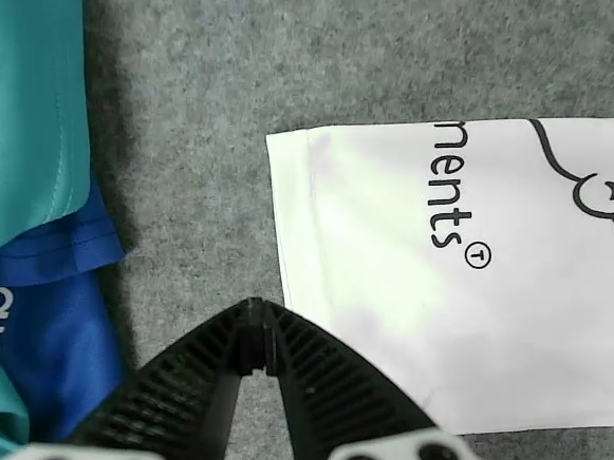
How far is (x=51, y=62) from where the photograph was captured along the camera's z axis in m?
0.160

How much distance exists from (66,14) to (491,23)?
0.519ft

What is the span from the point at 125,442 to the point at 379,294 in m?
0.150

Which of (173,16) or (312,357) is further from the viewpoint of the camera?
(173,16)

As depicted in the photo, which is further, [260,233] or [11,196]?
[260,233]

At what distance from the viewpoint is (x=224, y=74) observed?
19.0 centimetres

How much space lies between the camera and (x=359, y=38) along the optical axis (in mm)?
189

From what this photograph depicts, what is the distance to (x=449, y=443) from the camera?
0.254ft

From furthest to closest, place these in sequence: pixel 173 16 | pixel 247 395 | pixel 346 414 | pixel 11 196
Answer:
pixel 247 395 → pixel 173 16 → pixel 11 196 → pixel 346 414

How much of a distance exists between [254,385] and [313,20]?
0.161 meters

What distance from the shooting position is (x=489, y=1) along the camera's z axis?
0.188m

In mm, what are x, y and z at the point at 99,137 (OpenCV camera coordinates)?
(-85, -38, 195)

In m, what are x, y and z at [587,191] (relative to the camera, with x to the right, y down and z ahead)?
(0.117, -0.016, 0.209)

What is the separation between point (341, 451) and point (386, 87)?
15.2cm

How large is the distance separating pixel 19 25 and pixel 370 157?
0.433 feet

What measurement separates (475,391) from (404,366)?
3.7cm

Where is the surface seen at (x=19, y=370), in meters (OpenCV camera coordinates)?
(-0.116, 0.057, 0.191)

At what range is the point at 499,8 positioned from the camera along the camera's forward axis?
188mm

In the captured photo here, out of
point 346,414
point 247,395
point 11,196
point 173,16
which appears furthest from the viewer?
point 247,395

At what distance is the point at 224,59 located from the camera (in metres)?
0.188

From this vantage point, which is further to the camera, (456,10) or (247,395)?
(247,395)

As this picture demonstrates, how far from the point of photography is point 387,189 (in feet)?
0.666

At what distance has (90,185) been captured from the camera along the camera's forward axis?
0.624 ft
